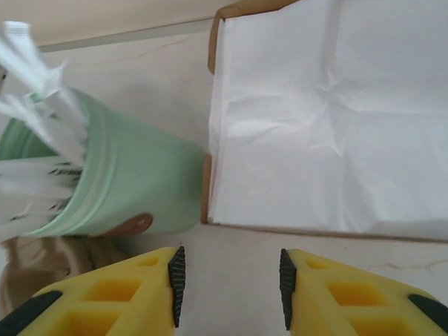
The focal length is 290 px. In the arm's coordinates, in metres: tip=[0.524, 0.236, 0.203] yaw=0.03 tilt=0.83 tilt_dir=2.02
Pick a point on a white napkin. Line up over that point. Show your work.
White napkin: pixel (339, 115)
Spot straight below the gripper: (307, 250)
Offset right in the picture ≈ 0.031 m
Offset up in the picture ≈ 0.099 m
Picture right, in the arm's axes = (cos(yaw), sin(yaw)) = (cos(0.03), sin(0.03)) = (1.000, 0.030)
Picture up, in the arm's axes = (-sin(yaw), cos(yaw)) = (-0.030, 1.000)
Move = offset right × picture right + offset up × picture up = 0.031 × (1.000, 0.030) + 0.099 × (-0.030, 1.000) = (0.028, 0.100) m
Target = tip + move = (0.524, 0.236) + (0.028, 0.100) = (0.552, 0.336) m
Length of the move = √(0.028² + 0.100²) = 0.104 m
Lined up before the move (within 0.02 m)? 0.104 ≥ 0.02, so no
